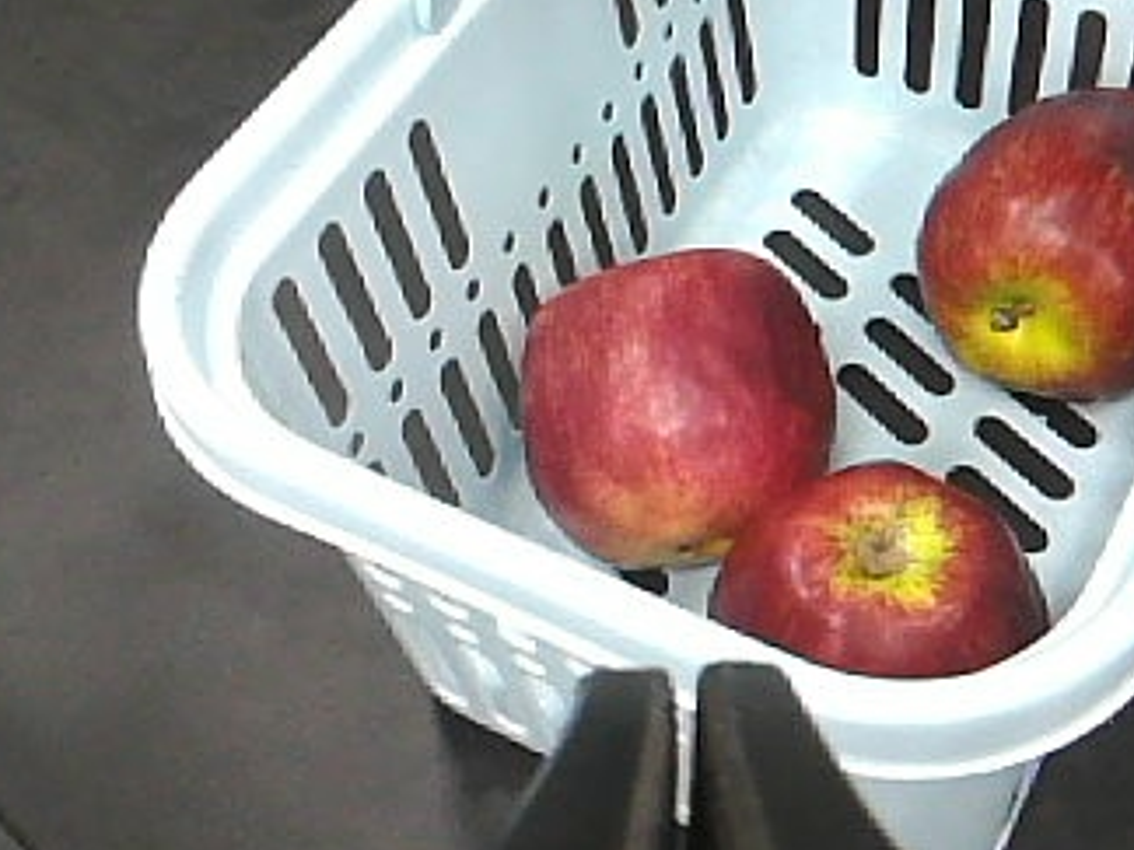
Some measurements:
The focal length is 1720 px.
Query: Which direction should a lid resting on the red apple be shifted in the image to cover the red fruit at pixel <673, 365> instead, right or left?
Result: left
Query: For the shortest reach from an image edge to the red apple, should the arm enter from the left or right edge?
Result: right
Query: Which of the red apple or the red fruit at pixel <673, 365> has the larger y coordinate if y increases upward in the image?
Result: the red apple
